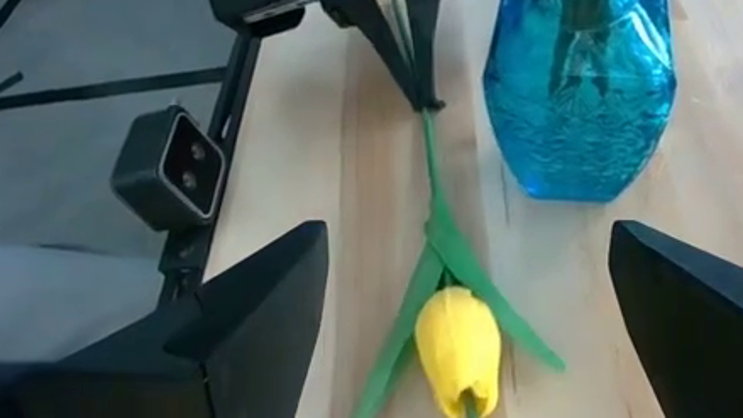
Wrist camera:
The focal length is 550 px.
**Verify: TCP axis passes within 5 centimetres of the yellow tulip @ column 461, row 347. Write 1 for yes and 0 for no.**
0

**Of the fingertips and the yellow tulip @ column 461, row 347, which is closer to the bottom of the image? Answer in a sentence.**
The yellow tulip @ column 461, row 347 is closer to the bottom edge than the fingertips.

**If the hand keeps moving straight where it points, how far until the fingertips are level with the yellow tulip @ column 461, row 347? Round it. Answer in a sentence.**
The approach depth from the fingertips to the yellow tulip @ column 461, row 347 is about 6 centimetres.

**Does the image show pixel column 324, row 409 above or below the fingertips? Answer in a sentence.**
Pixel column 324, row 409 appears below the fingertips in the image.

